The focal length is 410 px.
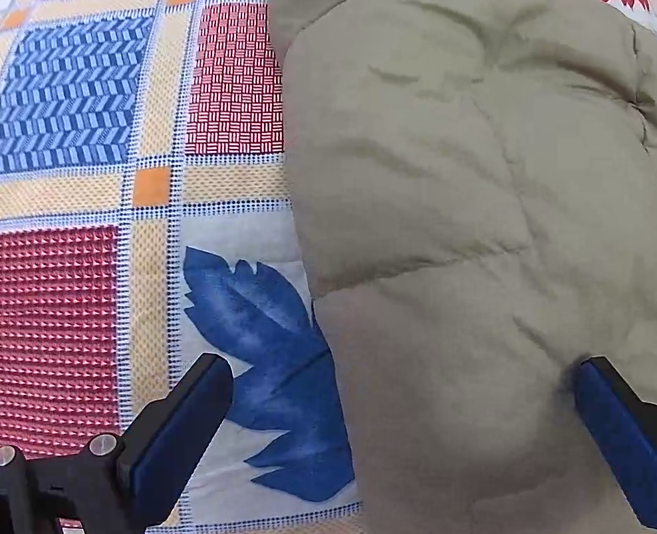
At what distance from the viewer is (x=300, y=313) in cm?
19.0

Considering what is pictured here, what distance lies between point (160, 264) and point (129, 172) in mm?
48

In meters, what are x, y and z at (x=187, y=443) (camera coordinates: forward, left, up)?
(0.091, 0.036, -0.043)

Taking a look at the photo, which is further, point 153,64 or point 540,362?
point 153,64

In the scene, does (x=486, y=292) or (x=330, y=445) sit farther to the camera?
(x=330, y=445)

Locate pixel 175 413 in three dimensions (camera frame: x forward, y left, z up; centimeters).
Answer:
(8.8, 3.7, -3.4)

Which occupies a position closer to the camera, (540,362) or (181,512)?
(540,362)

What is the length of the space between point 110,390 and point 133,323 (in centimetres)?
3.4

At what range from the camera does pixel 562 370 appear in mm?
106

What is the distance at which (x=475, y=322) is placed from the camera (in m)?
0.11

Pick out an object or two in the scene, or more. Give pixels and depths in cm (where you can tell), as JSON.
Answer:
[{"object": "padded khaki jacket", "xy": [518, 158]}, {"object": "patterned bedspread", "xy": [66, 105], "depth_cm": 17.5}]

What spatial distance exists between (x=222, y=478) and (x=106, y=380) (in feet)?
0.23

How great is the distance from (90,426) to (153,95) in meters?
0.16

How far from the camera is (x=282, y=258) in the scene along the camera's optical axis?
19.1 centimetres

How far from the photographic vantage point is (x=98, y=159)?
0.18 m

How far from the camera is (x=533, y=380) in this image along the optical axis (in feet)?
0.35

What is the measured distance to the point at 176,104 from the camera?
18.7cm

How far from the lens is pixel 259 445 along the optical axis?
0.18 metres
